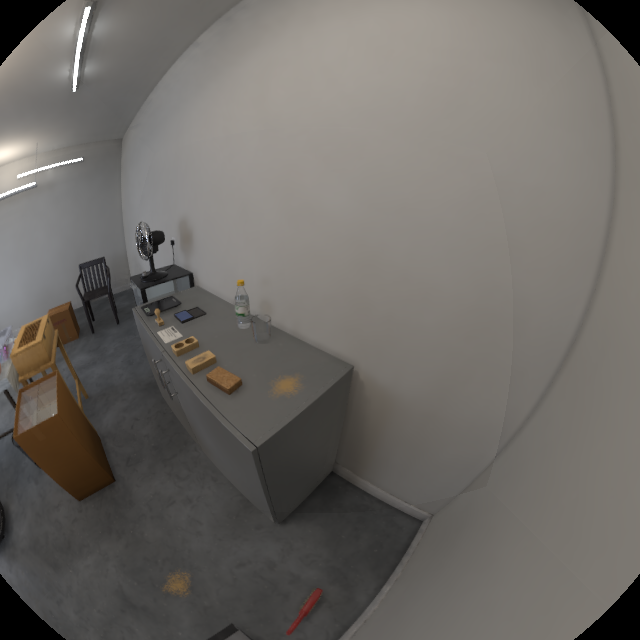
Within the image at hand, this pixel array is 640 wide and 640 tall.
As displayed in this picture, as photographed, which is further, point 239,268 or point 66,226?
point 66,226

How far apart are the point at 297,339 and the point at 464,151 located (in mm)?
882

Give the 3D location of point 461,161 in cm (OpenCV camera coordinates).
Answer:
(34.2, -38.3, 43.9)

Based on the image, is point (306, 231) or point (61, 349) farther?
point (61, 349)

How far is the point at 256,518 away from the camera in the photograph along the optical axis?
939mm

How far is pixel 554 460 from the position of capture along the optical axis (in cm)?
27.5

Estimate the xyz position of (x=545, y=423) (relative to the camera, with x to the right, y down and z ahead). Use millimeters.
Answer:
(564, 259, 392)

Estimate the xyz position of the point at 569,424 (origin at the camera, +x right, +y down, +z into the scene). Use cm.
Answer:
(51.1, 21.4, 28.3)

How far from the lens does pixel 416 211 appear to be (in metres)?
0.56

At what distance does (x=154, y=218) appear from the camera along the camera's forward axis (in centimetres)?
178.9

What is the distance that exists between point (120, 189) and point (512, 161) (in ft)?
15.66

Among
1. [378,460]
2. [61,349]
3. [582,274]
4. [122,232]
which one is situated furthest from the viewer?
[122,232]

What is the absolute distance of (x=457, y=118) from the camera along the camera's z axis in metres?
0.39

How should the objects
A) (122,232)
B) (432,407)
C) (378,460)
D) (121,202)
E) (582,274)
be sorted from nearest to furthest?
(582,274), (432,407), (378,460), (121,202), (122,232)

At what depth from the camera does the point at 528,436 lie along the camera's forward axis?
454 mm

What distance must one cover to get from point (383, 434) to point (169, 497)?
120.5 cm

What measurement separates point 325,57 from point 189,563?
2.13 m

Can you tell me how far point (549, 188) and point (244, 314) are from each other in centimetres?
112.8

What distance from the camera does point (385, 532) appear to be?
89.2cm

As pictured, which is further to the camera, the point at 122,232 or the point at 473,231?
the point at 122,232

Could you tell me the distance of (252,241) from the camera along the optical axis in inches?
39.53

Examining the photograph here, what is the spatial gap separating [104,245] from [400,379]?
15.142 ft

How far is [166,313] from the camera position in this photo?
3.720ft
